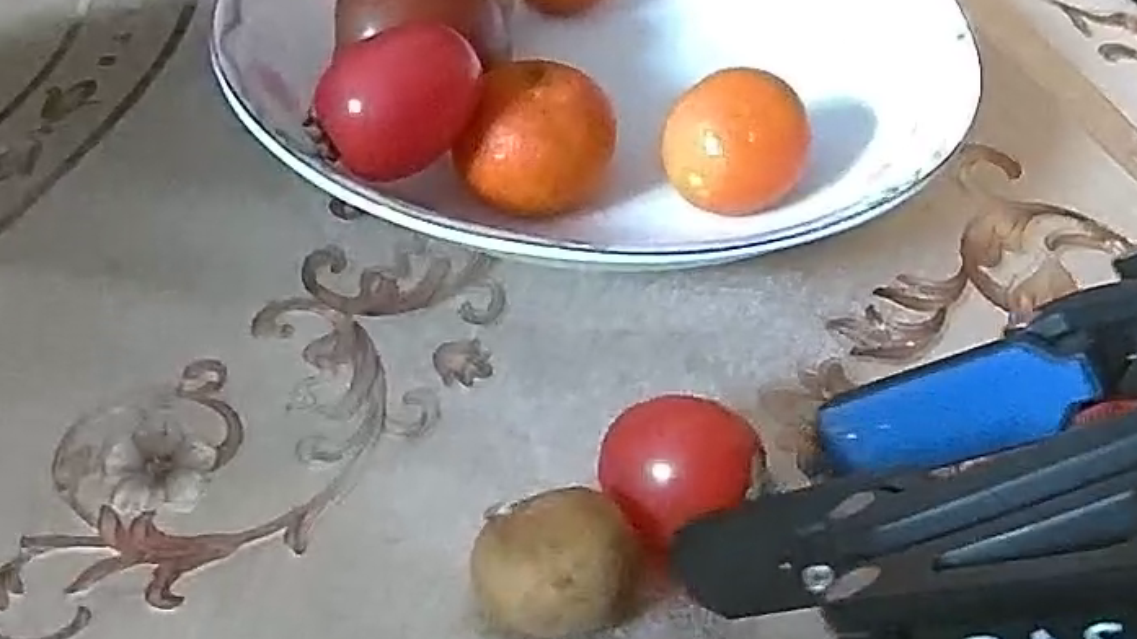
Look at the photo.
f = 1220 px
<question>How wide should I open the fingers to get around the small brownish-yellow fruit at pixel (557,566)?</question>
<answer>2.9 cm.</answer>
<question>Find the distance between the small brownish-yellow fruit at pixel (557,566) and the red tomato at pixel (393,101).</question>
<answer>9.9 cm.</answer>
<question>what is distance of the small brownish-yellow fruit at pixel (557,566) to the camera</question>
<answer>19.9 cm.</answer>
